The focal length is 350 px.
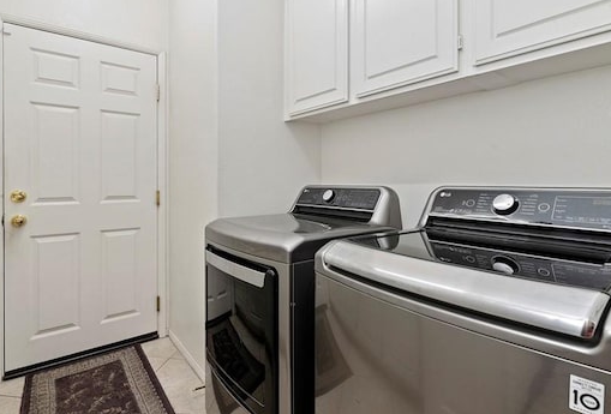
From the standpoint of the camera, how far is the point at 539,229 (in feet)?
3.49

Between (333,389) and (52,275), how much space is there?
80.1 inches

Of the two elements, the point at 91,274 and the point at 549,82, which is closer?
the point at 549,82

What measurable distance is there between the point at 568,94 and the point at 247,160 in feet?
4.67

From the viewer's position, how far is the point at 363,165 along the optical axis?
191 centimetres

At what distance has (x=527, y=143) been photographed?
1.27 meters

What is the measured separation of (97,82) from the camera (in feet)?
7.45

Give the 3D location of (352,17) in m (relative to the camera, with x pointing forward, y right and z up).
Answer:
(1.55, 0.21, 0.86)

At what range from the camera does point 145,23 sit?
2.42m

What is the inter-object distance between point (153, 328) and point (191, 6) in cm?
216

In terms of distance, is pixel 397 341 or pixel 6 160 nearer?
pixel 397 341

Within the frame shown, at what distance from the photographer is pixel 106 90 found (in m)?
2.30

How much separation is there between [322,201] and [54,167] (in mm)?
1666

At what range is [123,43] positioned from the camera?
233 cm

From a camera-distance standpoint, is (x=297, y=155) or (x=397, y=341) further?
(x=297, y=155)

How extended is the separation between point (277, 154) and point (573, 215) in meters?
1.41

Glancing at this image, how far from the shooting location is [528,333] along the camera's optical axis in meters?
0.57

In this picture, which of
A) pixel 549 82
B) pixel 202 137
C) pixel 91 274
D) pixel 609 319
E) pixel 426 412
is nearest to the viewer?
pixel 609 319

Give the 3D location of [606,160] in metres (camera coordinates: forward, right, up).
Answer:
(1.09, 0.97, 0.15)

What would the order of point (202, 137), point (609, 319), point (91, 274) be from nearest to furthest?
point (609, 319), point (202, 137), point (91, 274)

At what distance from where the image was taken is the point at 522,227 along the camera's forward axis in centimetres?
110

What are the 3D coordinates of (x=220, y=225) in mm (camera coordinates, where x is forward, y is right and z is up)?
(1490, -360, -74)

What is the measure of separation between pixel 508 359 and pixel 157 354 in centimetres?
228
